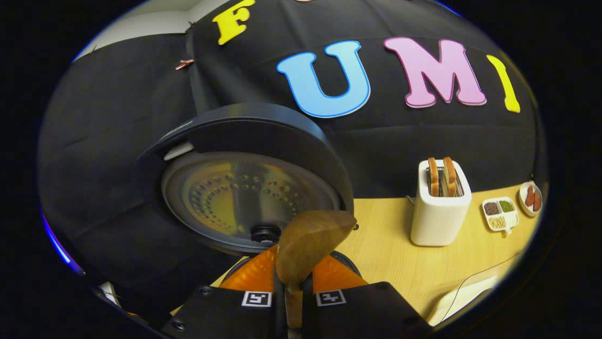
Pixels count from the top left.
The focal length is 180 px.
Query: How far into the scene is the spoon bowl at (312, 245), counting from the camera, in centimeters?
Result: Looks like 8.3 cm.
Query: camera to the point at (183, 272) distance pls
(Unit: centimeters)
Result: Its depth is about 64.2 cm.
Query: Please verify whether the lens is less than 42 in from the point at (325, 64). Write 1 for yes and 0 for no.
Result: 1
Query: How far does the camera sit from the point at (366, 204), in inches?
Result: Around 22.5 in.
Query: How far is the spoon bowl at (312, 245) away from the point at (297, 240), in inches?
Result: Estimated: 0.3 in.
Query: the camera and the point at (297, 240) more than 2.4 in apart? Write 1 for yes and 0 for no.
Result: 1
